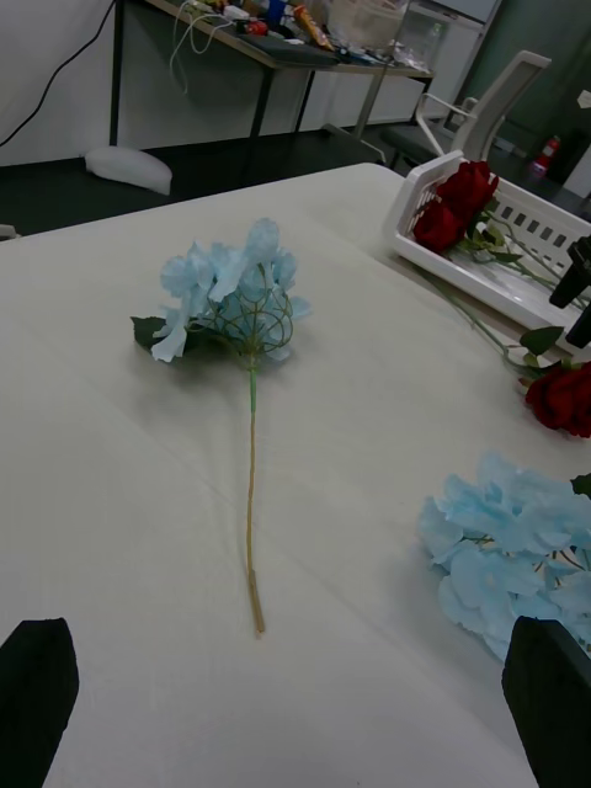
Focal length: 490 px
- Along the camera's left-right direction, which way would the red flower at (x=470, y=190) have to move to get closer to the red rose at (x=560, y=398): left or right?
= right
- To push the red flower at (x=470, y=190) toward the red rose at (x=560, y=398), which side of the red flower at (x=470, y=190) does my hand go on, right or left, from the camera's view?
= left
